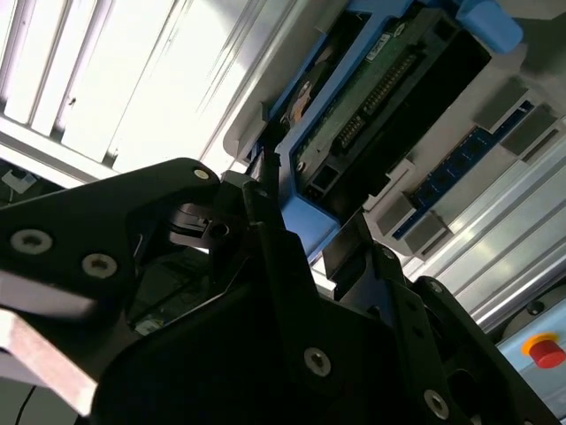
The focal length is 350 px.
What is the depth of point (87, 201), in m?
0.08
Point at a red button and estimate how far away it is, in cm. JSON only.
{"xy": [546, 354], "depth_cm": 34.3}
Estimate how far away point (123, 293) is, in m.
0.06
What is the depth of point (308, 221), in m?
0.12
